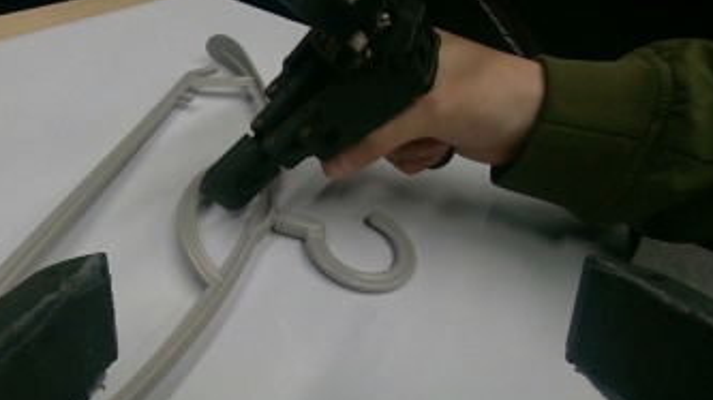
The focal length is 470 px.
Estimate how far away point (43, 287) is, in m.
0.07
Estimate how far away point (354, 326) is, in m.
0.23
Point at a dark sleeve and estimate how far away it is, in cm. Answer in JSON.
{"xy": [639, 152], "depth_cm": 24.8}
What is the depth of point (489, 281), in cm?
27.4
